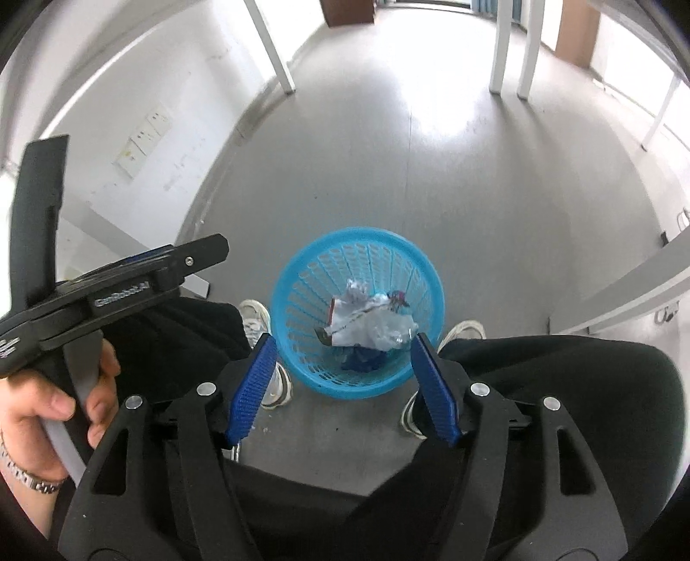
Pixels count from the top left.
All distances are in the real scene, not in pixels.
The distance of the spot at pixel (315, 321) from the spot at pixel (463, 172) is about 63.6 cm.
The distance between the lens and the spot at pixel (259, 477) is 20.5 cm.
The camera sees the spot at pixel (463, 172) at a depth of 73.5 cm.
